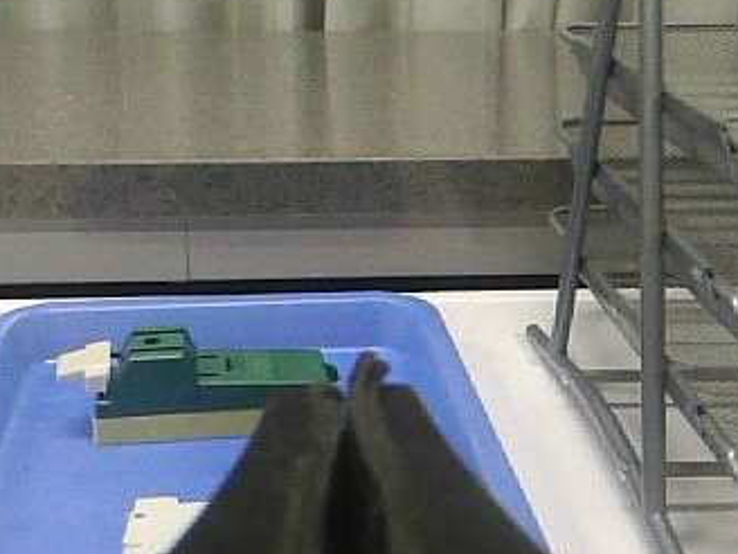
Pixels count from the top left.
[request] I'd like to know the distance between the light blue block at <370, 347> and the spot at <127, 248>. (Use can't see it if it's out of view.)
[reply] can't see it
